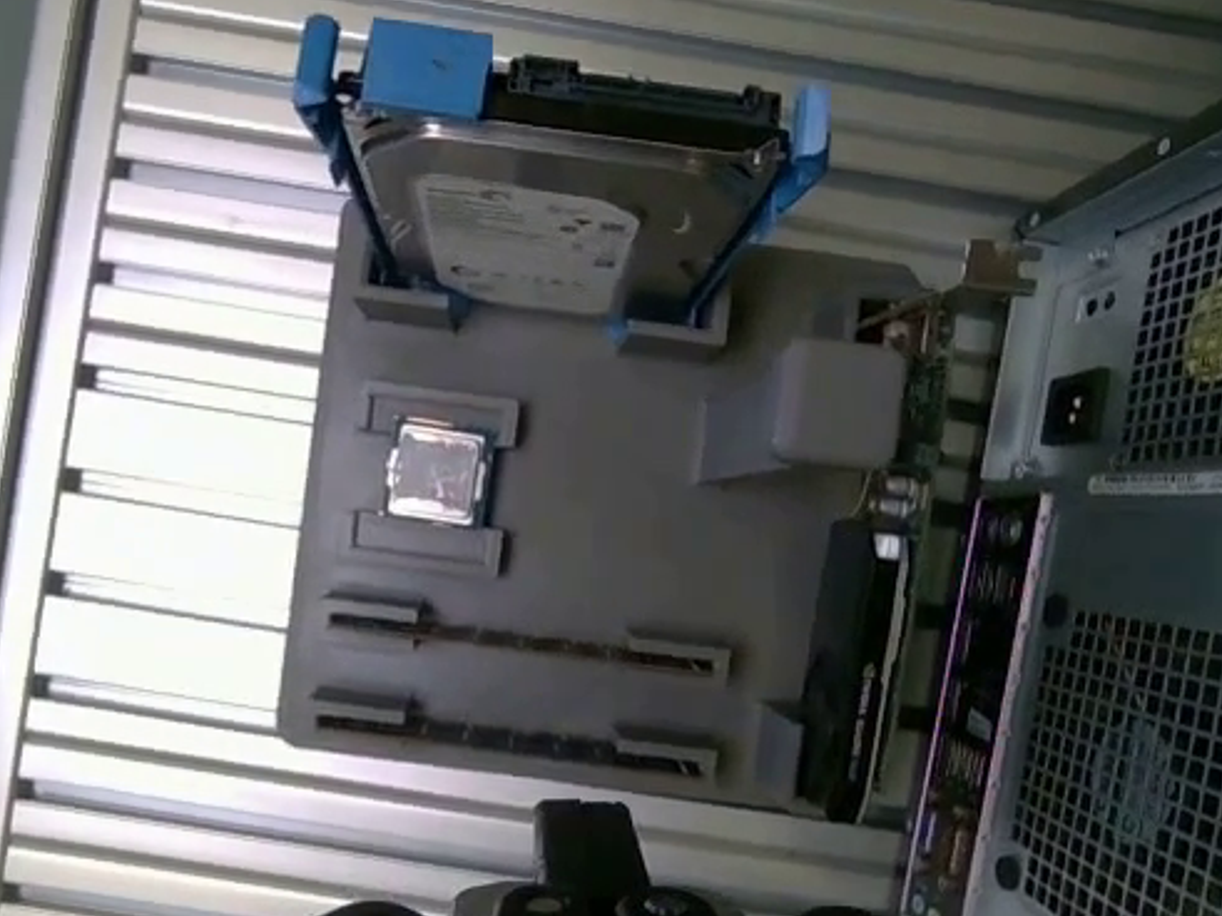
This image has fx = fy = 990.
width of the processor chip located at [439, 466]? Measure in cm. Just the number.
3.6
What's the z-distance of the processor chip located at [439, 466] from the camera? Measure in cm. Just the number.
34.9
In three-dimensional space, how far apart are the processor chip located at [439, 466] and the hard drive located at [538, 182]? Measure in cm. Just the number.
13.2
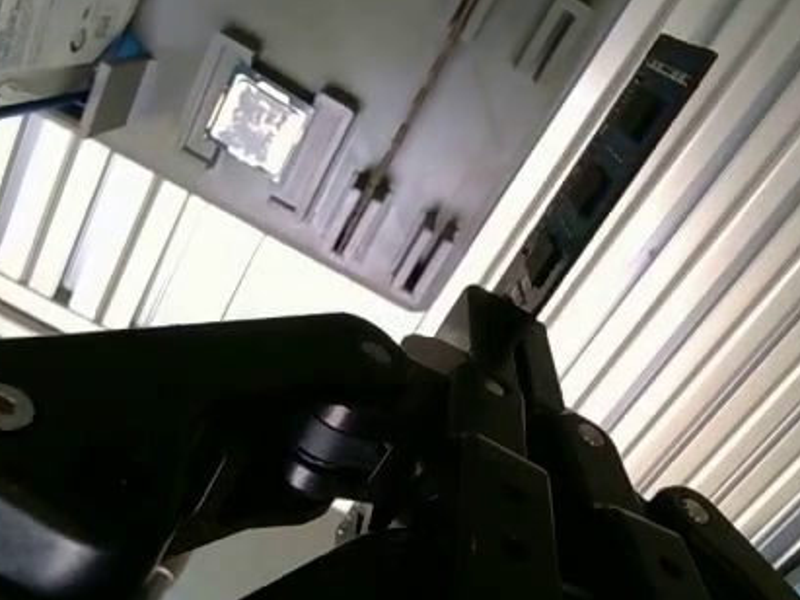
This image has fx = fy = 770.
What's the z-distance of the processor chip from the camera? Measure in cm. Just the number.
32.8
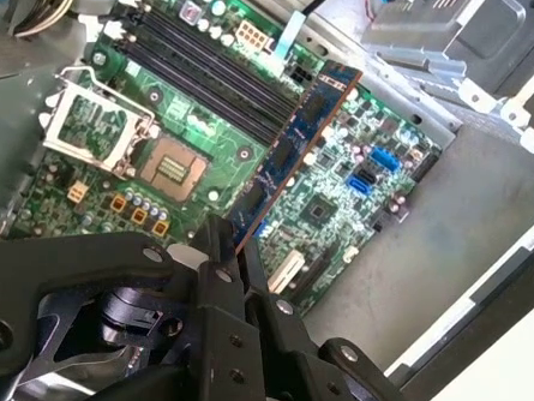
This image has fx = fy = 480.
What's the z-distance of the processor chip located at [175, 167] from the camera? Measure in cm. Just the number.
35.1
